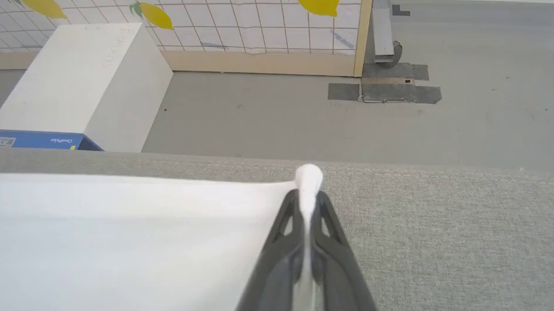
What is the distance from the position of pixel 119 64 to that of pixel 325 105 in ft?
1.41

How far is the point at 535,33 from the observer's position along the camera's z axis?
0.68m

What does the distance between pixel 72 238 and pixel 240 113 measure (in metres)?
0.52

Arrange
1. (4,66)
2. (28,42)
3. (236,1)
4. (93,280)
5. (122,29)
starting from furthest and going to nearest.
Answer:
(4,66) → (28,42) → (122,29) → (236,1) → (93,280)

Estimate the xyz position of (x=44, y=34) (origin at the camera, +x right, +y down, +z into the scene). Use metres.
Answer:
(-0.564, -0.294, 0.732)

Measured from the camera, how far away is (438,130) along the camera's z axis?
1.898 feet

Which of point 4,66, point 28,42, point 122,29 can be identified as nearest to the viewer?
point 122,29

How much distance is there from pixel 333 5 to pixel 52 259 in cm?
55.5

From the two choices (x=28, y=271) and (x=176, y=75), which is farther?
(x=176, y=75)

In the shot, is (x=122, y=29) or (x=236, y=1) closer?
(x=236, y=1)

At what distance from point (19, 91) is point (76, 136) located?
0.22 m

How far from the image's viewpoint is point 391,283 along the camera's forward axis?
0.14m

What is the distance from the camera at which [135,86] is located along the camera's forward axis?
64.4 cm

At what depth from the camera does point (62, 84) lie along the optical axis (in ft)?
1.95

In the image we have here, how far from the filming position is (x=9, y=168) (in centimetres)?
24.0

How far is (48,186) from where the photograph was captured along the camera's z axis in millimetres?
202

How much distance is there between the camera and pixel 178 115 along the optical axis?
0.71 m

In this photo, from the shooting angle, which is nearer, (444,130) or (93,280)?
(93,280)

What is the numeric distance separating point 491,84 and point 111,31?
844 millimetres

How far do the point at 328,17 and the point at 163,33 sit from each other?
36.7 cm

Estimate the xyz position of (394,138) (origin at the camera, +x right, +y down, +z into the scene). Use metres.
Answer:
(0.242, -0.034, 0.582)

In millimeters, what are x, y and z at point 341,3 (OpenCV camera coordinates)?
(119, -278, 536)

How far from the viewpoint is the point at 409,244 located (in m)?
0.15
